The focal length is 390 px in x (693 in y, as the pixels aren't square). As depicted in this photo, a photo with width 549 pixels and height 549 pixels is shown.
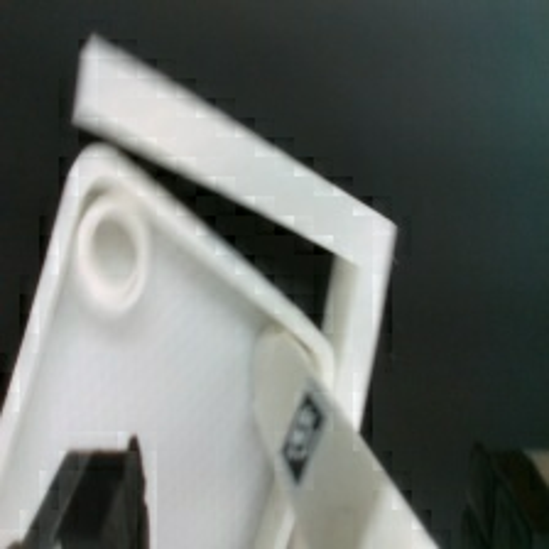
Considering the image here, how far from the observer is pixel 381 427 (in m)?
0.272

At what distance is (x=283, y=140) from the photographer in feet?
0.754

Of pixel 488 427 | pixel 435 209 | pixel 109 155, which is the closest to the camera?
pixel 109 155

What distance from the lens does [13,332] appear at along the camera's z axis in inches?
7.80

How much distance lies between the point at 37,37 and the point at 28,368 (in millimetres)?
93

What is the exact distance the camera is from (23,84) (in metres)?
0.189

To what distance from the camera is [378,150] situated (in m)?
0.249

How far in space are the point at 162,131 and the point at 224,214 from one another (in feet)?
0.151

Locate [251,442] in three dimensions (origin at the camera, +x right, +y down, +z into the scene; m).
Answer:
(-0.017, 0.061, 0.242)

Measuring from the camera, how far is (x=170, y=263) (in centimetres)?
21.6

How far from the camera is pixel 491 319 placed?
292 mm

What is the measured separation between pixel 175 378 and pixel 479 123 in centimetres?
22.4

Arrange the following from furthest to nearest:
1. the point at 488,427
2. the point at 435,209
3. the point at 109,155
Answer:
the point at 488,427
the point at 435,209
the point at 109,155

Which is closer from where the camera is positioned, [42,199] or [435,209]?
[42,199]

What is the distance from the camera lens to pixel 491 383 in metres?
0.298

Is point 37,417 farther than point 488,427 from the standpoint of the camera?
No

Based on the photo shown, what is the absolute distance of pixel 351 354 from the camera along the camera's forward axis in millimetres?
232

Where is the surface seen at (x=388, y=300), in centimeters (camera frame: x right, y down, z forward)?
(7.5, 1.2, 26.3)

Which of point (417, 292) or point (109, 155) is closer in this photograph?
point (109, 155)

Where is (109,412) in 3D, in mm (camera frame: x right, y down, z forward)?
(-93, 44, 214)

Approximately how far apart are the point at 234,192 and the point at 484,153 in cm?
18.5

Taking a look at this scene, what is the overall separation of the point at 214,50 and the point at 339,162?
84 millimetres

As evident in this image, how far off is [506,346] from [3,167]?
33.4cm
